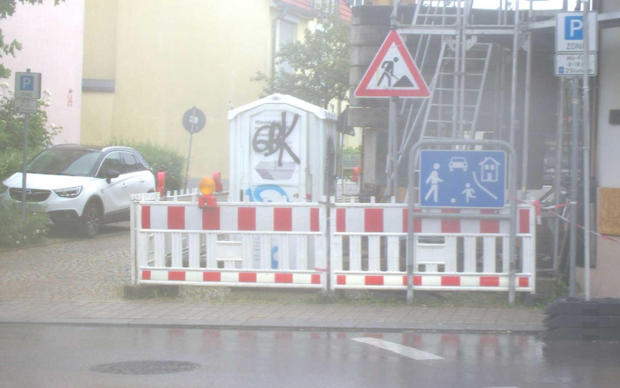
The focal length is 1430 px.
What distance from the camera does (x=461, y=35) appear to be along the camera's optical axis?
1555 centimetres

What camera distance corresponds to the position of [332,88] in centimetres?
3972

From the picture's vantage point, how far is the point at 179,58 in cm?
4138

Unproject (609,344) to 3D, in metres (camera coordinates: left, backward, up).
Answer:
(-2.60, -12.38, -1.29)

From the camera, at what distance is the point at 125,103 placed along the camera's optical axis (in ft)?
137

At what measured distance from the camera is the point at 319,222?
15.1 m

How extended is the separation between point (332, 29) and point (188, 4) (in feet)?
16.1

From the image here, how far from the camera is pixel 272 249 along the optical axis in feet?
50.1

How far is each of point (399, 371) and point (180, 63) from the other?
31474 millimetres

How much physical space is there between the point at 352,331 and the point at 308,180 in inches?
121

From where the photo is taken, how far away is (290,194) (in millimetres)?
15639

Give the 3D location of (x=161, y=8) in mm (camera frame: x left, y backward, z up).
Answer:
(4305, -41486, 5348)

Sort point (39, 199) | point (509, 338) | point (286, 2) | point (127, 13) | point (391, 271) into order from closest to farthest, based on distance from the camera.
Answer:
point (509, 338) < point (391, 271) < point (39, 199) < point (286, 2) < point (127, 13)

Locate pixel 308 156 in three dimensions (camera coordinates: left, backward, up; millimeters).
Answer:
(14, -16052, 420)

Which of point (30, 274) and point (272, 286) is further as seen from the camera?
point (30, 274)

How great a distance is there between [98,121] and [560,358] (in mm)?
31323

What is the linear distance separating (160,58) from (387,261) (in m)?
23.9

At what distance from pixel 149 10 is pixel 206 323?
28765 millimetres

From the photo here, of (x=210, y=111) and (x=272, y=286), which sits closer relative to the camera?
(x=272, y=286)

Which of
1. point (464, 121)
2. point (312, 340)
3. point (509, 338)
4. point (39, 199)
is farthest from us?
point (39, 199)

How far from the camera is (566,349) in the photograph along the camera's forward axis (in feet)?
40.3

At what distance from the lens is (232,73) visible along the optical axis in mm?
40904

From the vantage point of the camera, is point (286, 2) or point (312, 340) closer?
point (312, 340)
